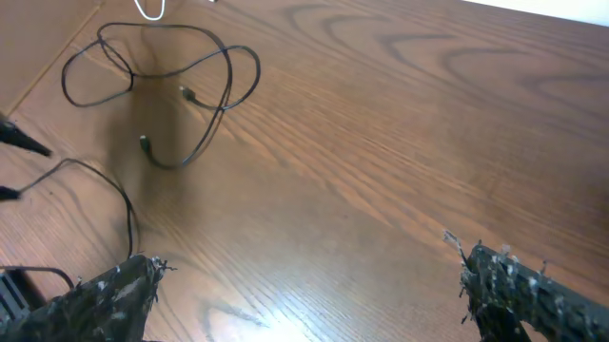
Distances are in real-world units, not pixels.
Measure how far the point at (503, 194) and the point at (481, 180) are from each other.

2.6 centimetres

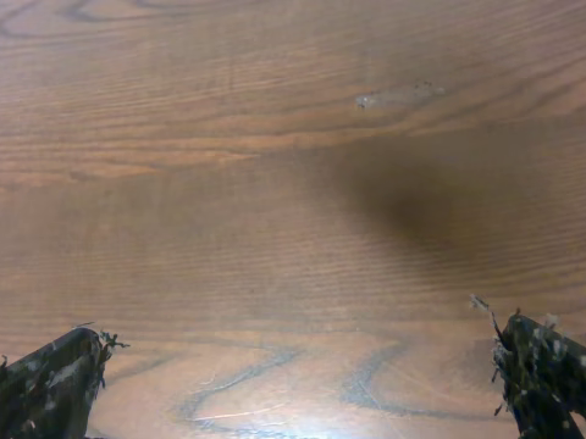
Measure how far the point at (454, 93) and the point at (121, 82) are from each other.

35.6 centimetres

